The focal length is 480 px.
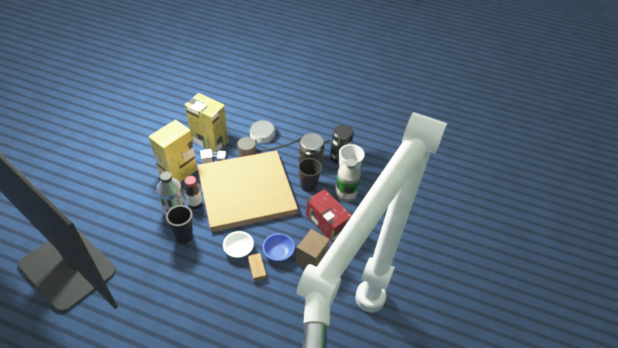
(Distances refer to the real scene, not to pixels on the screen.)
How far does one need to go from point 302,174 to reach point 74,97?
0.922 meters

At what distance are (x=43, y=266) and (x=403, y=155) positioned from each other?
3.302 feet

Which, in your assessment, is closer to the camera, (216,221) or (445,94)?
(216,221)

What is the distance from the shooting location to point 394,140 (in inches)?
66.29

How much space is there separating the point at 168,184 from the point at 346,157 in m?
0.553

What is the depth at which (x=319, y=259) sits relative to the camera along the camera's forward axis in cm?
129.2

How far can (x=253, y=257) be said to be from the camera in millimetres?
1323

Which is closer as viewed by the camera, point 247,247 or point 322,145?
point 247,247

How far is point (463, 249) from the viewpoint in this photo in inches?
55.05

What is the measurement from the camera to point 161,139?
1.384 meters

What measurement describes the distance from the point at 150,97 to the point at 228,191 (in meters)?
0.561

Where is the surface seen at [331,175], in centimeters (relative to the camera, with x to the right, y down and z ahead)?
(7.2, 0.3, 156.2)

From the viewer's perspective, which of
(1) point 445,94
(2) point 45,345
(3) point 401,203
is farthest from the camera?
(1) point 445,94

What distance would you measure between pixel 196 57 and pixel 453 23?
1.170 meters

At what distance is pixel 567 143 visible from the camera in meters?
1.721

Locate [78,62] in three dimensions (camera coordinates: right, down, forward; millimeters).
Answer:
(-897, -433, 1880)

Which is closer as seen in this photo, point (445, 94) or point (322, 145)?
point (322, 145)

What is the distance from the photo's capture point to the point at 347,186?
1.434 m

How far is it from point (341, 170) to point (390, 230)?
0.415 meters

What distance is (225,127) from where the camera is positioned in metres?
1.582

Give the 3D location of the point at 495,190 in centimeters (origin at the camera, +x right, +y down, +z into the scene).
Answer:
(60.0, 5.2, 155.6)

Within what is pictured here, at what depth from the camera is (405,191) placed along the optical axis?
3.149ft

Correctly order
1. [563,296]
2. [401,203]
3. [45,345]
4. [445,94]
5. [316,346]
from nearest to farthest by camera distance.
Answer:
[316,346] → [401,203] → [45,345] → [563,296] → [445,94]
